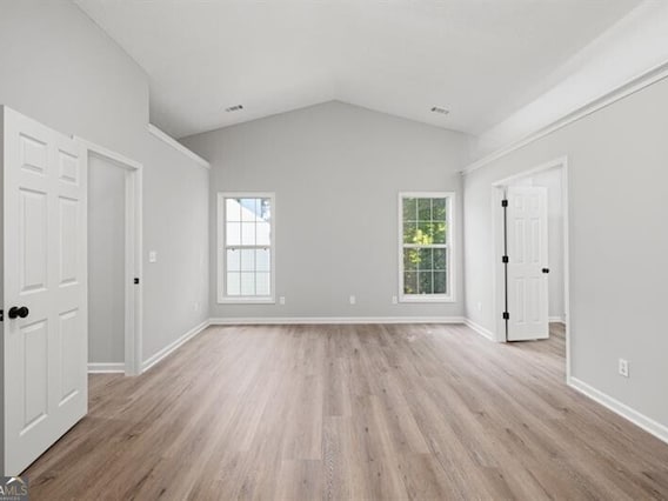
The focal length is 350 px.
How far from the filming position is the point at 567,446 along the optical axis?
223 centimetres

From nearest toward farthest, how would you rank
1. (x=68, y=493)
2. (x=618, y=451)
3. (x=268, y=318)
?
(x=68, y=493) < (x=618, y=451) < (x=268, y=318)

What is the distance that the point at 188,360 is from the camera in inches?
158

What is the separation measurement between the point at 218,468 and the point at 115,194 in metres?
2.92

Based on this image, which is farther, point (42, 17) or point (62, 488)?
point (42, 17)

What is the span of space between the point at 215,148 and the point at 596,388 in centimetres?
583

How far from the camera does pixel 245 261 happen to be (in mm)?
5985

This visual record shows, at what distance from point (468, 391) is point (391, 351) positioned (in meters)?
1.32

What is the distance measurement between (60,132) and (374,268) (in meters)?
4.46

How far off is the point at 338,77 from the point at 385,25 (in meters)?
1.51

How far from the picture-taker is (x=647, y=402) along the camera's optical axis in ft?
8.07

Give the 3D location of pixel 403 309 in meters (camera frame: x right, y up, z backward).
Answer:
(1.17, -1.00, -5.90)

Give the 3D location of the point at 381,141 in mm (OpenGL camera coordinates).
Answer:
(803, 1841, -5951)

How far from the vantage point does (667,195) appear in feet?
7.61

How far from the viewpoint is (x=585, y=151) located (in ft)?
10.0

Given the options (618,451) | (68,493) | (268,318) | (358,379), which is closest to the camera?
(68,493)

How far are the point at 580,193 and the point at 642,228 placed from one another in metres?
0.73

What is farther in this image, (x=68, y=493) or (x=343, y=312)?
(x=343, y=312)

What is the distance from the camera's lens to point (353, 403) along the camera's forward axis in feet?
9.34

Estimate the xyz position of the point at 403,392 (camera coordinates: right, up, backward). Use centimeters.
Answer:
(61, -124, -308)

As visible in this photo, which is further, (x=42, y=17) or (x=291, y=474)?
(x=42, y=17)

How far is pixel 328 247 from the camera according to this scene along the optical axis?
19.3 ft

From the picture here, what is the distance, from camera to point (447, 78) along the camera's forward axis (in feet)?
14.1
